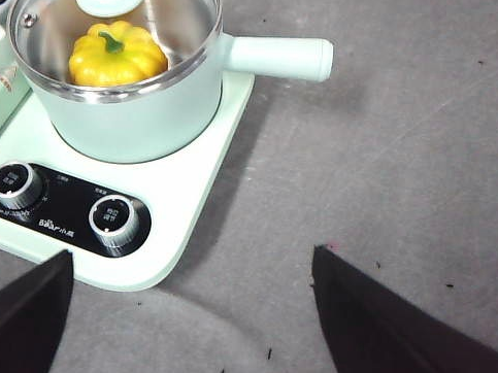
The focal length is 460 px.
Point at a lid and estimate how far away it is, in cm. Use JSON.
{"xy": [120, 12], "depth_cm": 31.7}
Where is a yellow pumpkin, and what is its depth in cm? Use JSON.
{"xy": [118, 57], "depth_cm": 36.9}
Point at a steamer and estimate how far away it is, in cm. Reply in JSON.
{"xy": [137, 117], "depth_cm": 32.4}
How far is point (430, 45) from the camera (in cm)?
49.2
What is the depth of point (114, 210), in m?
0.330
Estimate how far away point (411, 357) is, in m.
0.075
